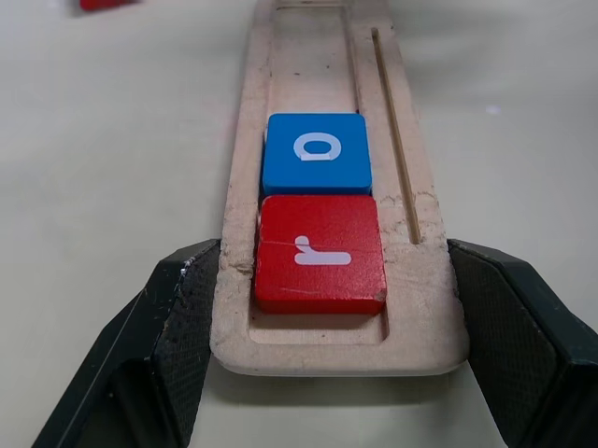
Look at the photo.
Query: Teleop here, how wide is the blue block at <316, 154> so I can set the jaws? Roughly is fine.
Result: ~0.03 m
Query: please estimate depth for the blue block at <316, 154>
Roughly is fine.
Result: ~0.11 m
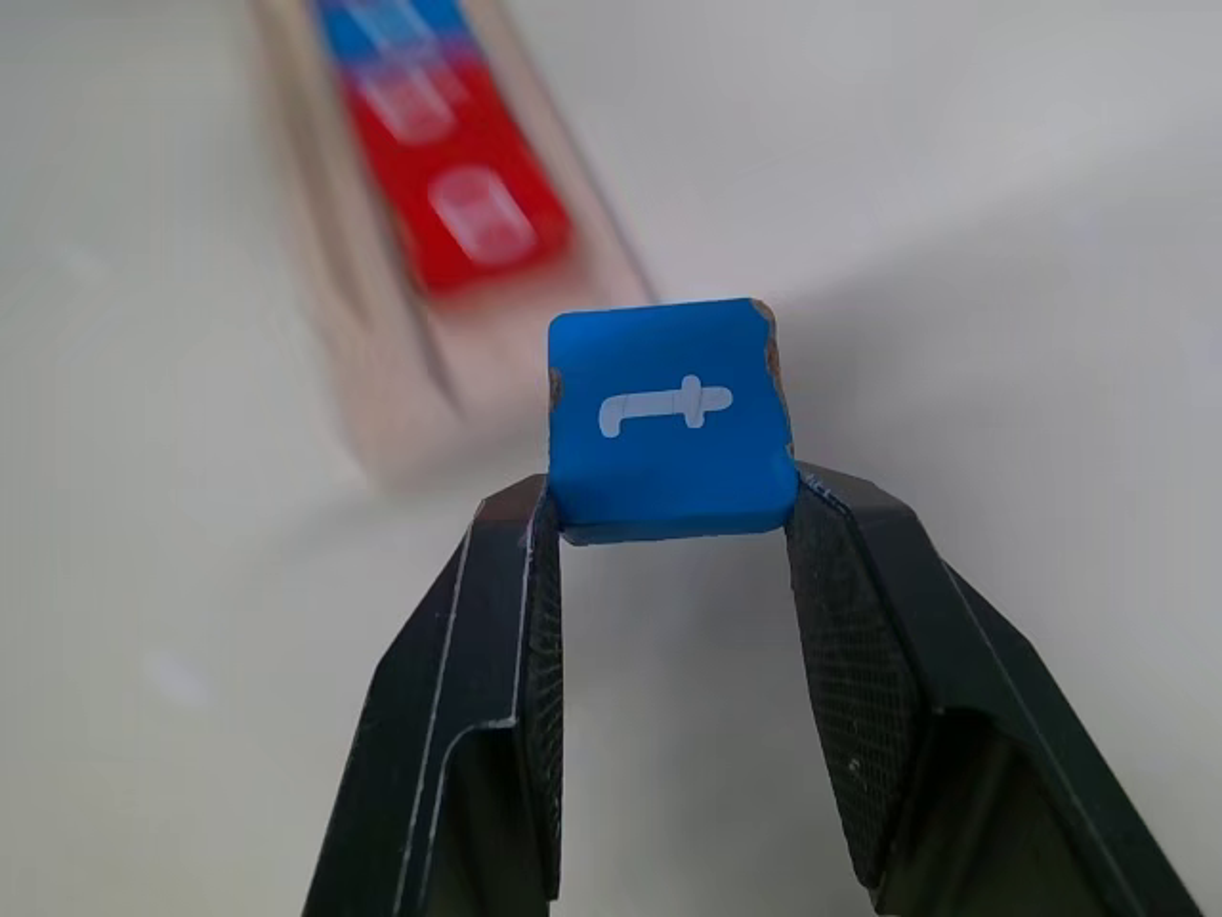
Query: please estimate depth for the blue block at <673, 444>
Roughly is fine.
Result: ~0.10 m
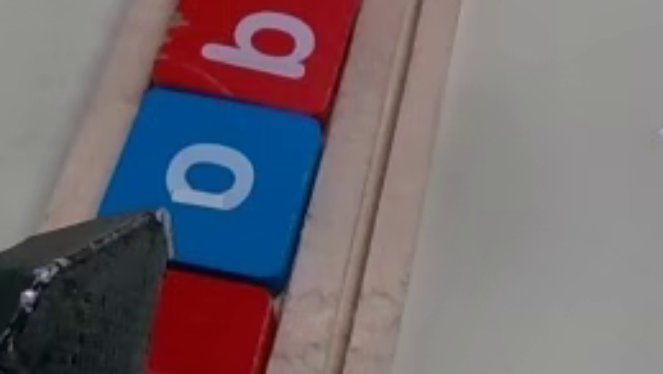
Query: please estimate depth for the blue block at <229, 167>
Roughly is fine.
Result: ~0.16 m
